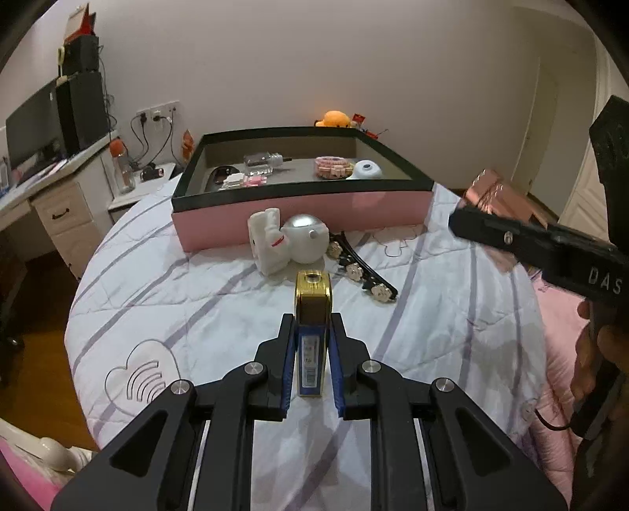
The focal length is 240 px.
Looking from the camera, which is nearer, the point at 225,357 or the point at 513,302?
the point at 225,357

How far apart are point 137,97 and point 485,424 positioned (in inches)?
57.21

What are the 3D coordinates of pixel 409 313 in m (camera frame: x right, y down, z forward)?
(0.079, 0.043, 0.175)

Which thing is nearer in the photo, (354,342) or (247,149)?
(354,342)

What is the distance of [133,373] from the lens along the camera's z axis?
119 mm

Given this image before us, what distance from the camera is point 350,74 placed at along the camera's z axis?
106.9cm

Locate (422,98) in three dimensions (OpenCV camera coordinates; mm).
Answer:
(782, -1100, 1266)

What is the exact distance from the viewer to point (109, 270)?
0.184 m

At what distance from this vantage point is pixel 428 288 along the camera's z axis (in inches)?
7.69

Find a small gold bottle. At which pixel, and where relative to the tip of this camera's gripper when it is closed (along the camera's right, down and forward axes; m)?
[313, 311], offset (0.002, -0.012, -0.029)

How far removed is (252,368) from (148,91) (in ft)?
4.486

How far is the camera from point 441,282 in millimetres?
200

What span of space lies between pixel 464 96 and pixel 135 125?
7.425 ft

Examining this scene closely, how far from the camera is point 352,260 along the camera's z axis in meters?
0.206

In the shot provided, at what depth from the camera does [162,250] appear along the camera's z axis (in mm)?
210

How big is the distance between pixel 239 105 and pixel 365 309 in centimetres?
125.4

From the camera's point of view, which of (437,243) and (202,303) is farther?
(437,243)

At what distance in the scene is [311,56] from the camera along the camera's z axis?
942 mm
